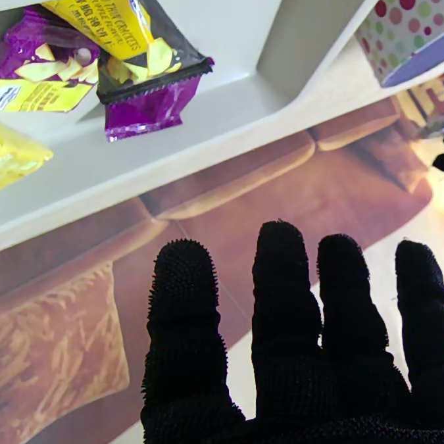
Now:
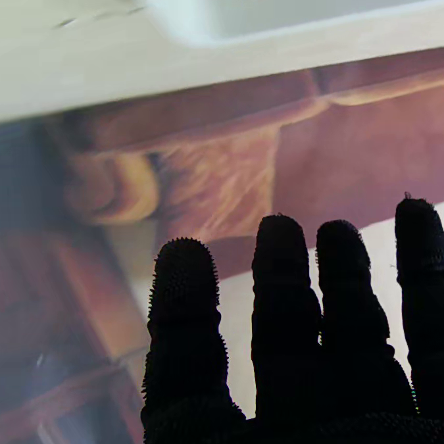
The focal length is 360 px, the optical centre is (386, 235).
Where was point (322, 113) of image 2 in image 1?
[162, 232]
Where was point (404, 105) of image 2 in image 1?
[251, 200]
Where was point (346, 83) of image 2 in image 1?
[179, 197]
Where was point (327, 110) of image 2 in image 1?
[167, 227]
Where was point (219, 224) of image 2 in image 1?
[60, 399]
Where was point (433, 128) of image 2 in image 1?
[288, 213]
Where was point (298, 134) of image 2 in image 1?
[139, 263]
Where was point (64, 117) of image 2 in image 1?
out of view
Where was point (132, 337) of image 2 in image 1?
out of view
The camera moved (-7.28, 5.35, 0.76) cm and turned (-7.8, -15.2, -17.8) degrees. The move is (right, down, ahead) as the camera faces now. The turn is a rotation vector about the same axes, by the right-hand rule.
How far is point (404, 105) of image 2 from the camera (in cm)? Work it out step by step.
Match in image 1: (251, 200)
Lens distortion: small
Corrected for the turn = (251, 200) rotated by (7.8, 15.2, 17.8) degrees = (372, 129)
Parallax in x = 372 - 404 = -32 px
Pixels from centre = 372 - 386 = -14 px
Depth = (focal length · move right - pixels from centre · move ahead) / parallax = (360 · (-7.28) - (-14) · 0.76) / (-32) = (-2620.8 - (-10.64)) / (-32) = -2610.16 / (-32) = 81.6 cm
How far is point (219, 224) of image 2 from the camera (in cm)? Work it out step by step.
Match in image 1: (60, 399)
Lens distortion: too large to triangulate
Depth by eye ≈ 73.7 cm
